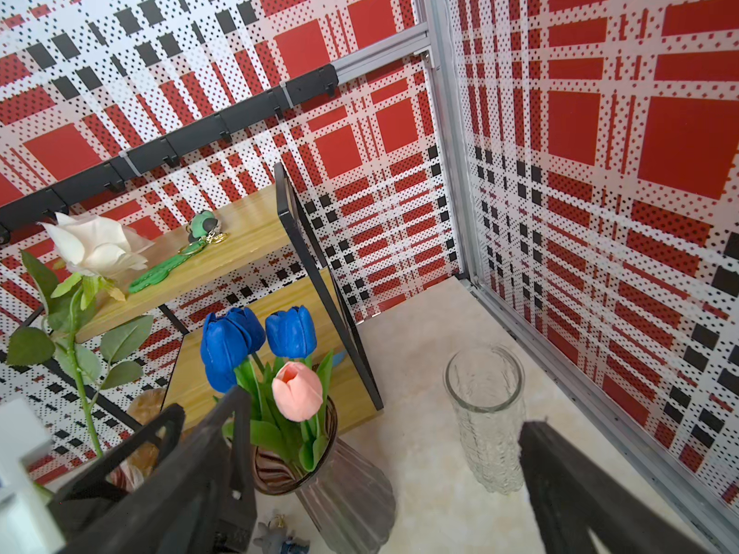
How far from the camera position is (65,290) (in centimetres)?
30.9

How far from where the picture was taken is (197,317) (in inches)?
25.28

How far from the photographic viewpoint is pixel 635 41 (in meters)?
0.25

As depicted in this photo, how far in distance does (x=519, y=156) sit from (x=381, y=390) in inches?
16.75

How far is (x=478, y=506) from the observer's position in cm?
39.9

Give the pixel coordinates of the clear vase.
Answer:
(485, 412)

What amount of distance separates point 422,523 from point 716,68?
1.664 ft

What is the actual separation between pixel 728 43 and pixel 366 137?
1.435 feet

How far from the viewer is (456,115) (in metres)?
0.54

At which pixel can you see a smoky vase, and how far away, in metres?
(348,494), 0.346 metres

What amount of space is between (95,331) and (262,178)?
31.7 centimetres

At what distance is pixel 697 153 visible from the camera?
0.25m

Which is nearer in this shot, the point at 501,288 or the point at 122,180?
the point at 122,180

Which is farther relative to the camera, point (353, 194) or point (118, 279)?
point (353, 194)

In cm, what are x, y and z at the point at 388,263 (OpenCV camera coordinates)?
(4.5, -2.9, 70.7)

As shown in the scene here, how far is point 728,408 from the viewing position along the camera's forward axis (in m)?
0.32

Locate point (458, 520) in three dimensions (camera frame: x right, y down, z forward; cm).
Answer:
(11.3, 28.6, 39.5)

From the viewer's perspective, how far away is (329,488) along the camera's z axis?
1.057 ft

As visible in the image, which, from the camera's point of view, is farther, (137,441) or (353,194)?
(353,194)
